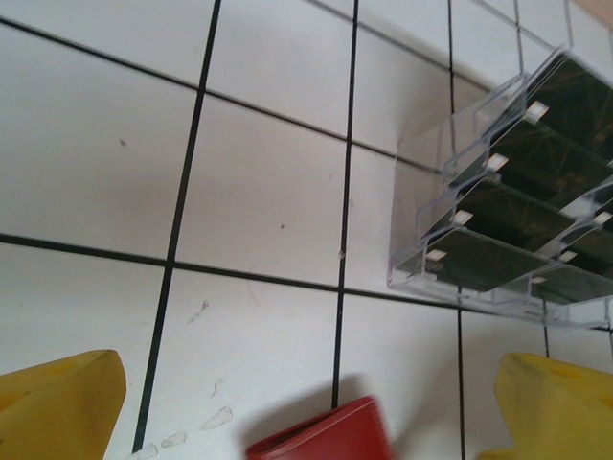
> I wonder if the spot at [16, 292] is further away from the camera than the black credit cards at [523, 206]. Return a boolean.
false
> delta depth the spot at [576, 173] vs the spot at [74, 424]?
About 14.3 centimeters further away.
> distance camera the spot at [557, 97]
It's 19.3 centimeters away.
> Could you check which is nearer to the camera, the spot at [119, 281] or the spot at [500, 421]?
The nearer one is the spot at [119, 281].
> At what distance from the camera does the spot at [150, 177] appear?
I'd say 19.1 centimeters.
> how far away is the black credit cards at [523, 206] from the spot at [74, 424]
Around 23.0 centimeters, point to point.
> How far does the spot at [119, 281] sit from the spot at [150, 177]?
Best guess: 5.4 centimeters.
